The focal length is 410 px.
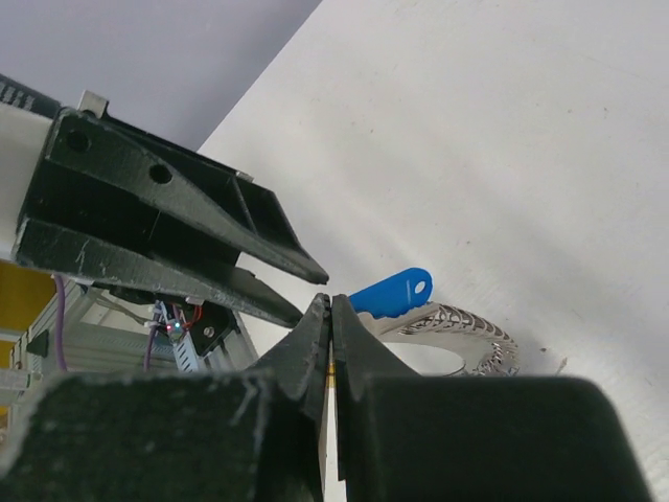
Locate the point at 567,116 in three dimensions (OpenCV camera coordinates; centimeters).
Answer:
(20.5, -12.2, 35.7)

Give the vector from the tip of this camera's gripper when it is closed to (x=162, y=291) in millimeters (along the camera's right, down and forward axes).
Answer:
(-73, -2, 24)

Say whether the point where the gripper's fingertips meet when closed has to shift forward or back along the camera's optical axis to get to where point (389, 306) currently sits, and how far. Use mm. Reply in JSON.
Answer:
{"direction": "forward", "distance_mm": 21}

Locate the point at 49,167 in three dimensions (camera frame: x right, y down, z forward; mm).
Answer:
(-118, -35, 166)

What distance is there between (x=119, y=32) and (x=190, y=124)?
179 mm

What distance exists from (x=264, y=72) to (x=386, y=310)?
2.010 ft

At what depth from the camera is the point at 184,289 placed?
0.563 feet

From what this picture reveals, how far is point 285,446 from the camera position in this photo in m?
0.04

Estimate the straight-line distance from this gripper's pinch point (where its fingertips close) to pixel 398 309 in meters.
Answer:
0.04

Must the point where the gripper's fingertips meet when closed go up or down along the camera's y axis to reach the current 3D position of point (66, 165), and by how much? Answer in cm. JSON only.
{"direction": "up", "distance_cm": 5.3}

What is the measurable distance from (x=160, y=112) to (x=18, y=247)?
2.026ft

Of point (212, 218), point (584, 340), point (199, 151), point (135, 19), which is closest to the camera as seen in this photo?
point (212, 218)

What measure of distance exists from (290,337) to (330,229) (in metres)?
0.38

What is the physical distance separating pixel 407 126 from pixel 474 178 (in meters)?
0.11

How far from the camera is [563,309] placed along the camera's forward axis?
12.14 inches

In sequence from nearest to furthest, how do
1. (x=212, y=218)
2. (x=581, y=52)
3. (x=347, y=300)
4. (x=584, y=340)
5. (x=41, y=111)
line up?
(x=347, y=300) < (x=212, y=218) < (x=41, y=111) < (x=584, y=340) < (x=581, y=52)

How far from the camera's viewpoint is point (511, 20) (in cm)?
42.6

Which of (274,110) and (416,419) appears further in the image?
(274,110)

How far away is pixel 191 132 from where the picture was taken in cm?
75.0

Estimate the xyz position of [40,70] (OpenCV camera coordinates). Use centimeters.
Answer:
(-42.8, -26.5, 58.3)

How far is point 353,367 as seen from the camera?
0.266 ft

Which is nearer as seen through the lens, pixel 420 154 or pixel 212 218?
pixel 212 218

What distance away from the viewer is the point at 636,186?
308 mm

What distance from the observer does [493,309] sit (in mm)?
338

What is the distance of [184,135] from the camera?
2.452 feet

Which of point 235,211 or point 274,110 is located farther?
point 274,110

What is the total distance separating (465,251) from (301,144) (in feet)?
0.94
